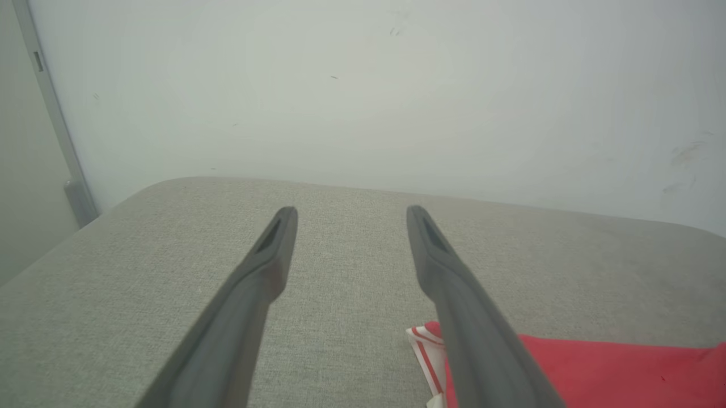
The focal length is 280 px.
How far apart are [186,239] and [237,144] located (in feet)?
1.169

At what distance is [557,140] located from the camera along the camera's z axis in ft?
1.973

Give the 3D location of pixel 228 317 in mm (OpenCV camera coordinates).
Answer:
(-30, 27, 62)

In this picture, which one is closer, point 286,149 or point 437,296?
point 437,296

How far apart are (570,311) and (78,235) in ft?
1.808

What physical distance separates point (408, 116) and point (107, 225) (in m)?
0.523

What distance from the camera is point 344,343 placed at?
21.9cm

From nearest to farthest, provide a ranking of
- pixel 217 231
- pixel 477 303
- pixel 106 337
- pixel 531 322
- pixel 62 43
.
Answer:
1. pixel 477 303
2. pixel 106 337
3. pixel 531 322
4. pixel 217 231
5. pixel 62 43

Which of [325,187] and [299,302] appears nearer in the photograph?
[299,302]

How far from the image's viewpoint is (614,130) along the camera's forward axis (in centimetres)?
59.0

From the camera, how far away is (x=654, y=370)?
0.214 meters

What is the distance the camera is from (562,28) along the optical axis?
0.500m

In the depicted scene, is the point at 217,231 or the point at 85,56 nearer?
the point at 217,231

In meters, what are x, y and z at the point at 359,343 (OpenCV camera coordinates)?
(-0.002, 0.118, 0.221)

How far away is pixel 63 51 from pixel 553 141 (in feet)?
3.444

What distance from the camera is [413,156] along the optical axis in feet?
2.040

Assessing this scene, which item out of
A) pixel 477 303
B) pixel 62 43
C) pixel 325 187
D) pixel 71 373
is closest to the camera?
pixel 477 303

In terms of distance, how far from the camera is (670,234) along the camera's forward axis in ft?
1.460

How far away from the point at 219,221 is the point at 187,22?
417 millimetres

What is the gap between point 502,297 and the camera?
0.274m

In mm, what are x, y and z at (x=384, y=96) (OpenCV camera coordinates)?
(46, -202, 562)

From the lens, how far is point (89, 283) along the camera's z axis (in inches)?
9.77

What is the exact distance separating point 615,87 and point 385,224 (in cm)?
58.2
